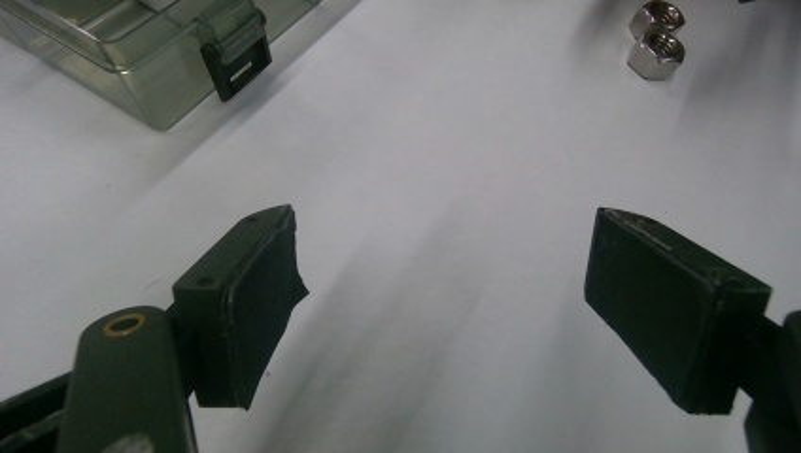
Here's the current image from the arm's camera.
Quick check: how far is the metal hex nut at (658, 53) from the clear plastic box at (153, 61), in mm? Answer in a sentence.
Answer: My estimate is 213 mm.
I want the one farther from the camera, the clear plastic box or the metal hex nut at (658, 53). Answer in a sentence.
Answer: My answer is the metal hex nut.
